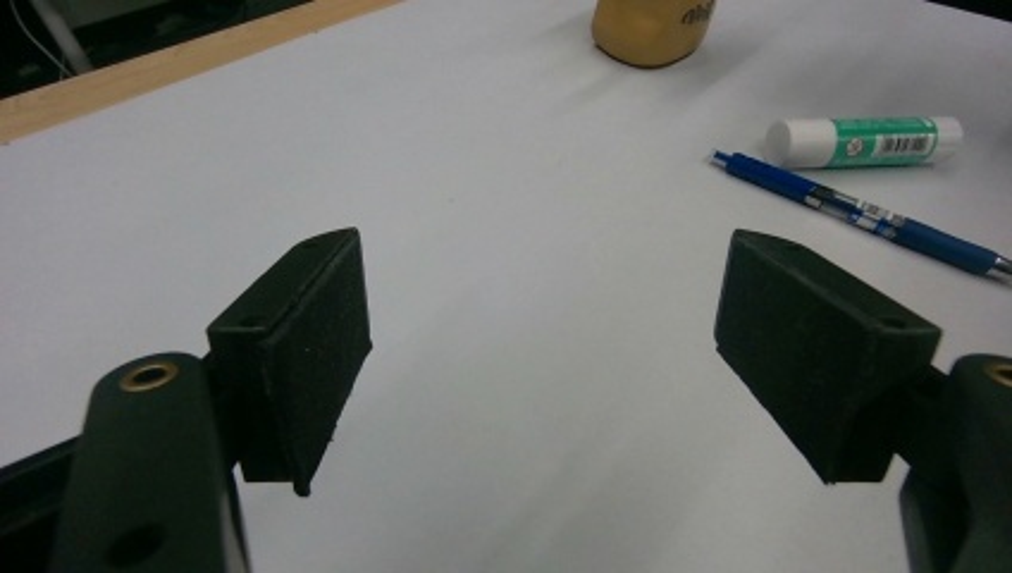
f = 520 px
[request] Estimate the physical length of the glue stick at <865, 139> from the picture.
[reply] approximately 0.10 metres
